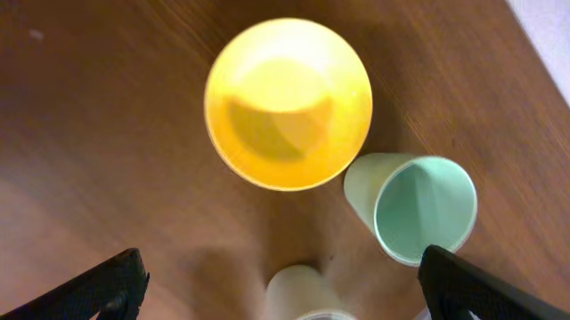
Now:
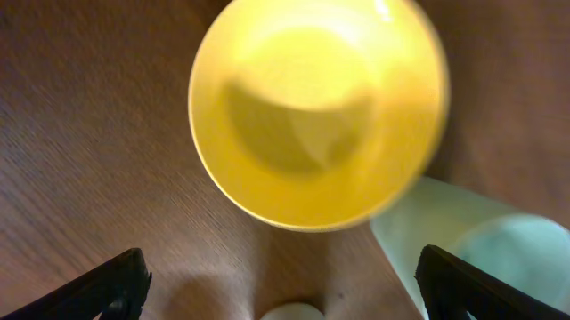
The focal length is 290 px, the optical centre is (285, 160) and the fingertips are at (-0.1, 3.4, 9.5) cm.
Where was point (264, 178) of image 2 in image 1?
[260, 164]
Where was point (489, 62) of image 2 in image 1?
[413, 66]
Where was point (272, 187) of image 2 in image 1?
[265, 169]
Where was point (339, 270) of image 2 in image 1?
[327, 235]
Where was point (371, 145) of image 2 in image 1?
[335, 132]
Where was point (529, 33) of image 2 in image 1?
[437, 43]
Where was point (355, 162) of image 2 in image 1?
[325, 146]
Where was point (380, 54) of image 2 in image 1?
[333, 70]
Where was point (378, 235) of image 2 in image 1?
[351, 201]
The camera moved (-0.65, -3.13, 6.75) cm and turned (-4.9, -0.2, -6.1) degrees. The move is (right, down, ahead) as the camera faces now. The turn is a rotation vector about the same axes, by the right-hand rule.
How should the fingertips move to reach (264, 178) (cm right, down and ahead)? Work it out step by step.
Match in image 1: (260, 164)
Lens distortion: small
Corrected for the turn = (260, 164) rotated by (4.9, 0.2, 6.1) degrees = (262, 137)
Shift in y = 137 - 178 = -41 px
Pixels from centre = 137 - 160 = -23 px
Depth = (focal length * move down - pixels from centre * move ahead) / shift = (290 * (-3.13) - (-23) * 6.75) / (-41) = (-907.7 - (-155.25)) / (-41) = -752.45 / (-41) = 18.4 cm
Right of the camera = (x - centre x) * depth / focal length = (264 - 285) * 18.4 / 290 = -1.3 cm
Down from the camera = (y - centre y) * depth / focal length = (178 - 160) * 18.4 / 290 = 1.1 cm
Offset = (right, down, depth) - fingertips = (-1.3, 1.1, 18.4) - (-0.1, 3.4, 9.5) = (-1.2, -2.3, 8.9) cm
Between the fingers? no
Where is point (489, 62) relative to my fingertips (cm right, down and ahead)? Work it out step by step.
Match in image 1: (413, 66)
Lens distortion: small
Corrected for the turn = (413, 66) rotated by (4.9, 0.2, 6.1) degrees = (429, 52)
Shift in x = 429 - 489 = -60 px
Pixels from centre = 429 - 285 = 144 px
Depth = (focal length * move right - pixels from centre * move ahead) / shift = (290 * (-0.65) - 144 * 6.75) / (-60) = (-188.5 - 972) / (-60) = -1160.5 / (-60) = 19.3 cm
Right of the camera = (x - centre x) * depth / focal length = (489 - 285) * 19.3 / 290 = 13.6 cm
Down from the camera = (y - centre y) * depth / focal length = (62 - 160) * 19.3 / 290 = -6.5 cm
Offset = (right, down, depth) - fingertips = (13.6, -6.5, 19.3) - (-0.1, 3.4, 9.5) = (13.7, -9.9, 9.8) cm
Between the fingers? no
